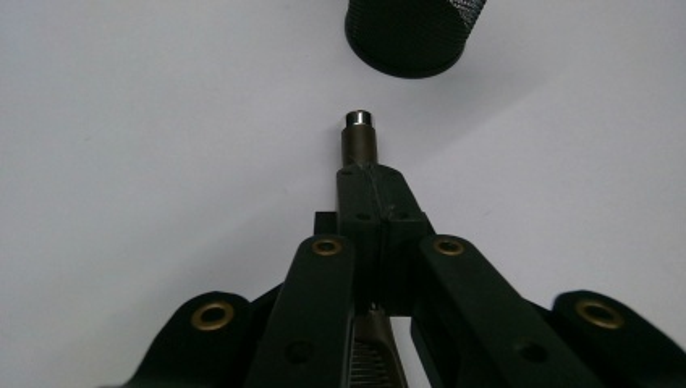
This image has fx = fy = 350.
<question>Give me the depth of point 562,164. (in millimetres) Format: JSON</question>
<answer>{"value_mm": 211}</answer>
<question>From where this photo was taken, how far away is point 529,238 (millimetres)? Format: JSON</question>
<answer>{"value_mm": 191}</answer>
<question>What's the range from the camera to point 531,99 (millimetres)? Format: JSON</question>
<answer>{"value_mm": 229}</answer>
